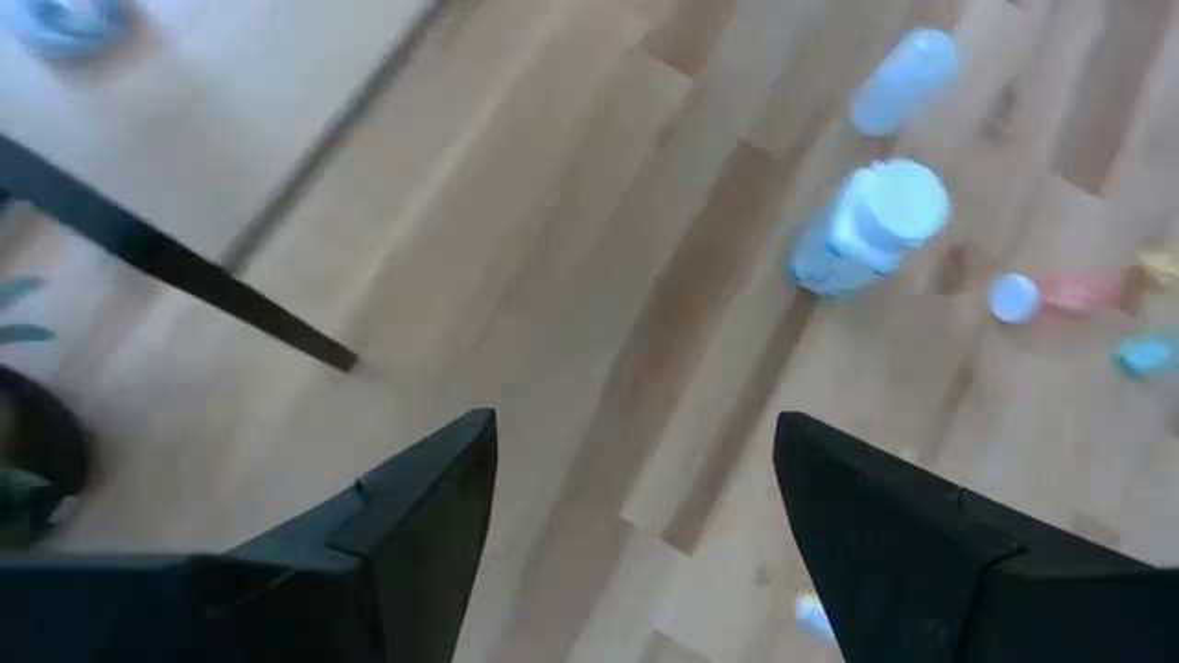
If you counted objects on each side of the photo's vertical midline, which side's count, left or right, would leave out the white jar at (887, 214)? Left.
Would pulling the white jar to the left bring it closer to the centre of the photo? Yes.
